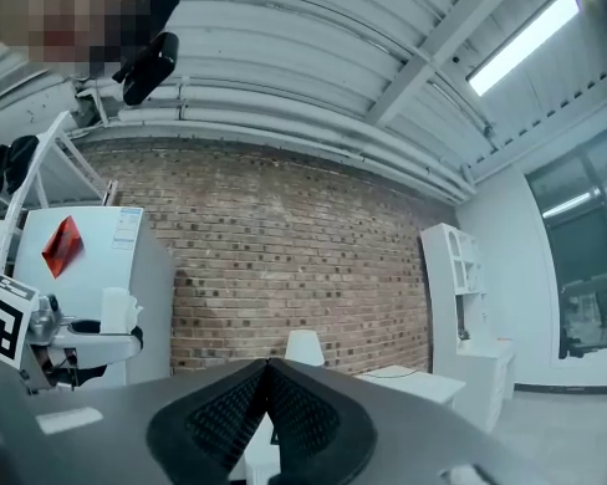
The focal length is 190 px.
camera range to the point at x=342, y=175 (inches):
67.3
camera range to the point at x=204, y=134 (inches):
51.4
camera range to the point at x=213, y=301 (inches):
37.6
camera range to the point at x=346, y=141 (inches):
58.5
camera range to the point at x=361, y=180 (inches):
70.4
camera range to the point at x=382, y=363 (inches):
49.1
